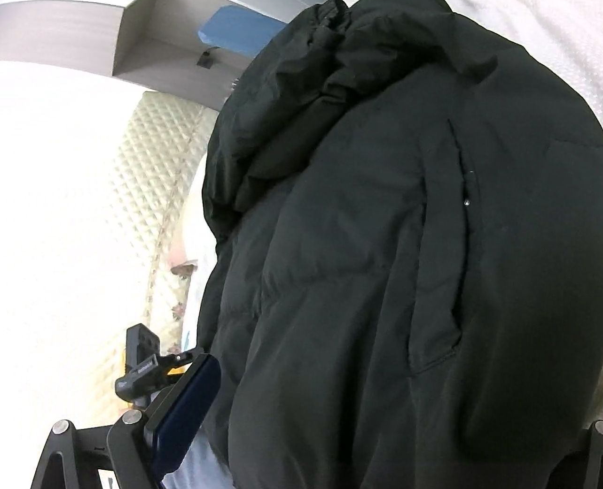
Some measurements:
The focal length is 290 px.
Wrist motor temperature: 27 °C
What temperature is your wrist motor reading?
My wrist motor is reading 27 °C.

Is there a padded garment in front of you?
Yes, there is.

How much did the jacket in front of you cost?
I can't tell the jacket's price from this photo.

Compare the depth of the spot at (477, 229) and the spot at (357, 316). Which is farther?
spot at (357, 316)

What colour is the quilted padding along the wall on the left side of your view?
Cream or off-white

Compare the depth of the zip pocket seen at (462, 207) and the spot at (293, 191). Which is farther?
spot at (293, 191)

